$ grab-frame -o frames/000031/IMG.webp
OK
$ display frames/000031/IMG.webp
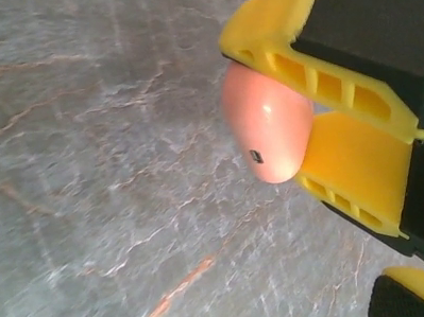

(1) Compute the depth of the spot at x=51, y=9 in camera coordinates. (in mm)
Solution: 142 mm.
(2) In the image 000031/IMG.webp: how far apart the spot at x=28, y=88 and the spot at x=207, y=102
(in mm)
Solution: 100 mm.
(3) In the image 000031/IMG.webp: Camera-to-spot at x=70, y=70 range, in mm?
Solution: 148 mm.
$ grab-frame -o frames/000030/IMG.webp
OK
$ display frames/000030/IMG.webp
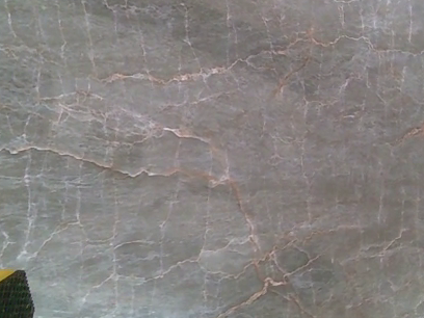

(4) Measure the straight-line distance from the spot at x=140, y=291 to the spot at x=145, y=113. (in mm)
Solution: 83 mm.
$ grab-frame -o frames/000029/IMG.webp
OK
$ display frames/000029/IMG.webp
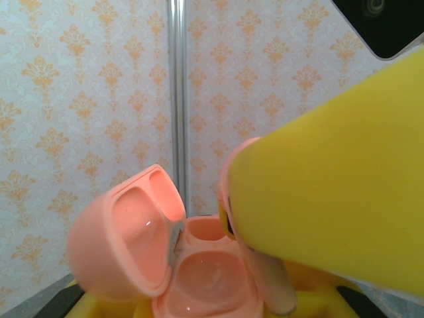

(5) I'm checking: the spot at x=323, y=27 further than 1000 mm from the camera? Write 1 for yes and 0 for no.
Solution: 0
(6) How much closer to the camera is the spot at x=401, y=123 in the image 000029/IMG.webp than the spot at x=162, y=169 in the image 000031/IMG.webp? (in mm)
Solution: 153 mm.
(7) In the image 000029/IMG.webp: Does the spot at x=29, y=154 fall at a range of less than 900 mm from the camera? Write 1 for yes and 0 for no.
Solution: 1
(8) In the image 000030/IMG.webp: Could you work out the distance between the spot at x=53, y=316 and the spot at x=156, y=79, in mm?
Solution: 112 mm.
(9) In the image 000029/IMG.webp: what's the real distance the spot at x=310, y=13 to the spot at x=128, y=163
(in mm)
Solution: 522 mm.
